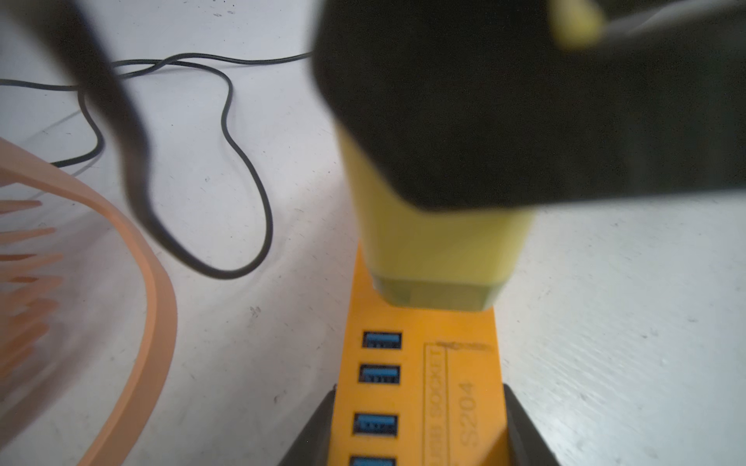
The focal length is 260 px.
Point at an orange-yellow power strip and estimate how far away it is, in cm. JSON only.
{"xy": [420, 399], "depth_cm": 7.3}
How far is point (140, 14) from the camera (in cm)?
26.4
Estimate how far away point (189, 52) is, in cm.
22.9
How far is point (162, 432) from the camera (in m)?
0.10
